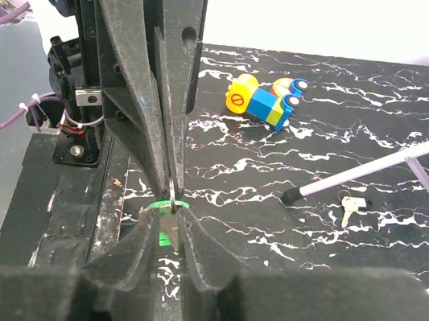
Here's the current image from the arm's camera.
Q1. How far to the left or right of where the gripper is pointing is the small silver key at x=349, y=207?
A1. 26.5 cm to the right

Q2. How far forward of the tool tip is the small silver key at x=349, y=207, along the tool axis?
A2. Roughly 18.4 cm

